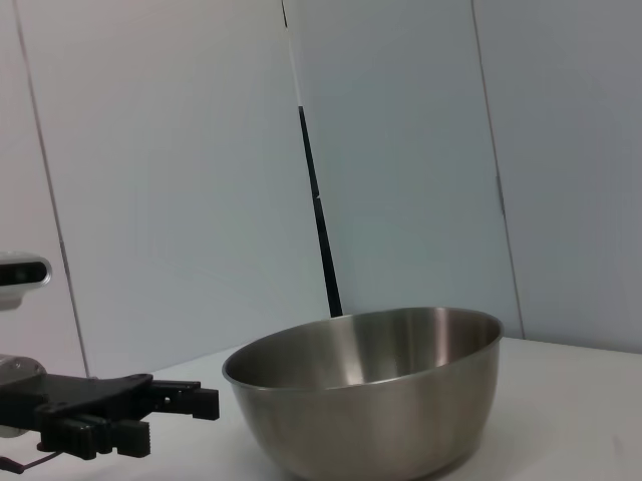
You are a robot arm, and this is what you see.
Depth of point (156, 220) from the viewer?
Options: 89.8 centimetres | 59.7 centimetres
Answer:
89.8 centimetres
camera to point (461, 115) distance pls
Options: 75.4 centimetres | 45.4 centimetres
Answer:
75.4 centimetres
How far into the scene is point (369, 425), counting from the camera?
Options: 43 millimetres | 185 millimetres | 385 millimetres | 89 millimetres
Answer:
385 millimetres
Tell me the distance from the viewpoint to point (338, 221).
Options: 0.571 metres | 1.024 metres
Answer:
1.024 metres
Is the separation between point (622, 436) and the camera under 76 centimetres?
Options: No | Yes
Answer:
Yes
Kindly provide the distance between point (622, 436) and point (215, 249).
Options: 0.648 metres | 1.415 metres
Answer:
0.648 metres
